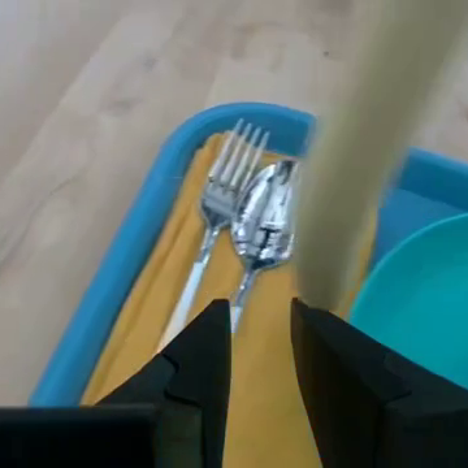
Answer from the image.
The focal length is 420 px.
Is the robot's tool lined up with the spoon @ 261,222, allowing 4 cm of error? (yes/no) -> yes
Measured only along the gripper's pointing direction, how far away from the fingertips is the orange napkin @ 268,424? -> 5.2 cm.
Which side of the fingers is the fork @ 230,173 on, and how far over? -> Roughly 0.3 cm to the left.
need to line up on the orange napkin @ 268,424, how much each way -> Correction is 1.2 cm to the right and 8.7 cm down.
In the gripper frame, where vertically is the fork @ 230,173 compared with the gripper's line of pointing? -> Just 0.6 cm up.
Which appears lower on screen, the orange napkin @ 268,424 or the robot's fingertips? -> In the picture, the orange napkin @ 268,424 appears lower than the robot's fingertips.
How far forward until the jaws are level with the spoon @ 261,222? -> 11.9 cm from the fingertips.
